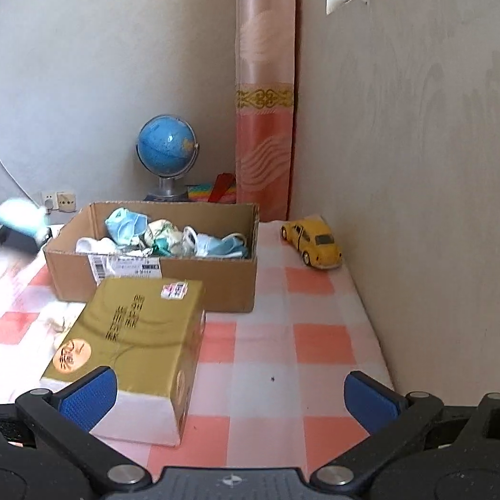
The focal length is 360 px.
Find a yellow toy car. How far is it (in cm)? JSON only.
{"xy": [311, 235], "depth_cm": 44.3}
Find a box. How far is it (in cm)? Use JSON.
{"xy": [229, 280], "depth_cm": 34.0}
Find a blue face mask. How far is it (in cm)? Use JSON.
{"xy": [126, 224], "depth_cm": 38.9}
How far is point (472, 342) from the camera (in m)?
0.183
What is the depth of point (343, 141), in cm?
45.8
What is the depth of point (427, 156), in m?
0.237
